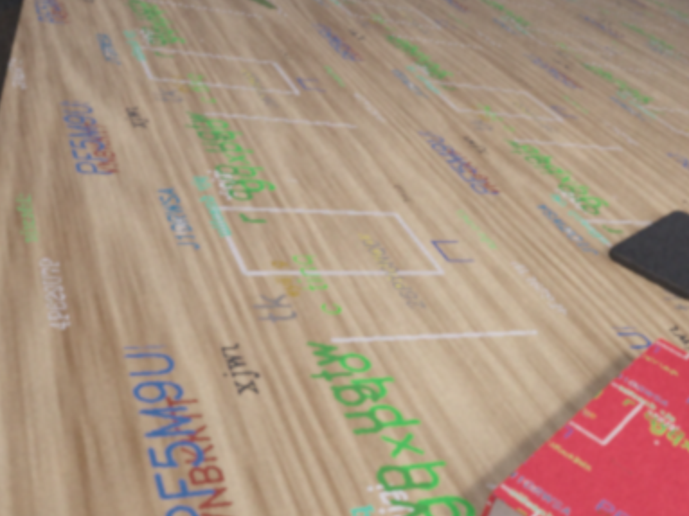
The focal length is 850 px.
I want to know how far the phone located at (682,254) is from the camera. Answer in metres.
=> It's about 0.619m away.
Tell me the distance from the camera to pixel (153,54). Answer in metres.
=> Pixel (153,54) sits about 0.751m away.
Can you measure the phone located at (682,254) to pixel (153,54)? Answer in metres.
=> Close to 0.468m.
